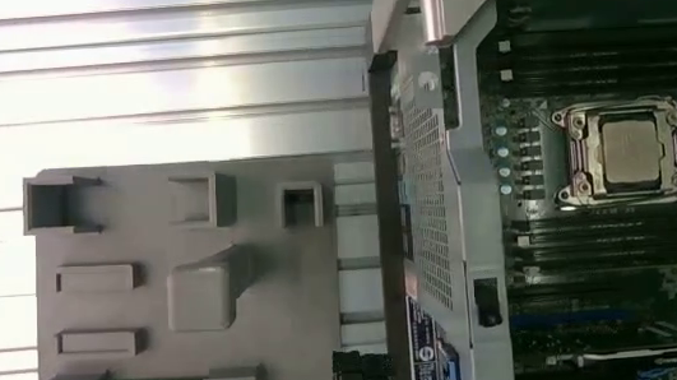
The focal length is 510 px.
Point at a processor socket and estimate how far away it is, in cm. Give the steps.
Pixel: (627, 156)
Opposite edges: (621, 102), (627, 202)
Size in the image = √((627 − 621)² + (202 − 102)²) = 100 px
Real size ≈ 7.2 cm
Distance from the camera = focal length × real size / size in the image = 510 × 7.2 / 100 = 36.7 cm
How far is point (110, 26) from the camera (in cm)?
37.6
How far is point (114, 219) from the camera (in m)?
0.363
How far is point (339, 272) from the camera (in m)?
0.373
